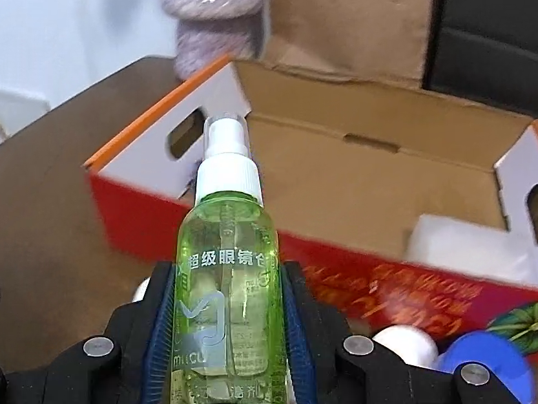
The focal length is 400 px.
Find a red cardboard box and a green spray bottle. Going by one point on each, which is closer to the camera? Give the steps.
Red cardboard box: at (354, 158), depth ≈ 36.6 cm
Green spray bottle: at (228, 395), depth ≈ 7.8 cm
Comparison: 7.8 < 36.6
Closer: green spray bottle
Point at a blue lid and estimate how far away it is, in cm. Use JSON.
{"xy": [486, 348], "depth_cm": 16.3}
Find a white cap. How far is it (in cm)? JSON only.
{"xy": [228, 167], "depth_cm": 12.9}
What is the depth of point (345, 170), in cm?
35.1
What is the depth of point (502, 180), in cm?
31.6
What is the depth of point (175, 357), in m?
0.089
